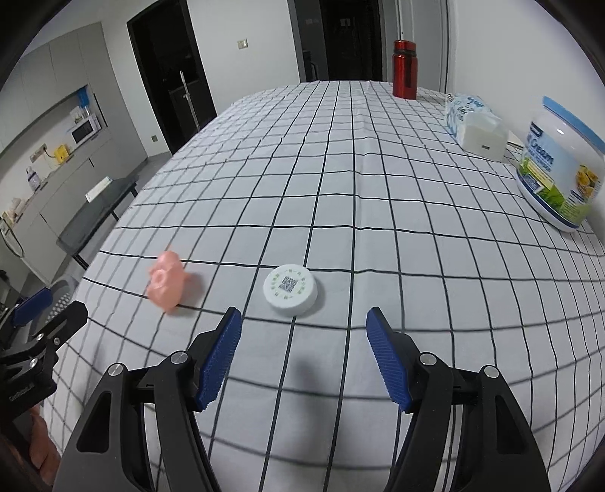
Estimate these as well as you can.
1. Along the optical axis, what's the offset from the point at (236, 432) to the QR code at (289, 283) in cm? Write 'missing' for anything that's not in the picture.
Around 5.2 cm, I think.
2. Find how much deeper the point at (166, 105) is than the red bottle at (404, 70) in this image. Give it in cm. Write 'missing' for anything that's not in the picture.
by 155.3 cm
3. Locate the tissue pack and estimate the distance from the camera (cm). Write 'missing' for anything that's not in the picture.
(472, 121), 24.6 cm
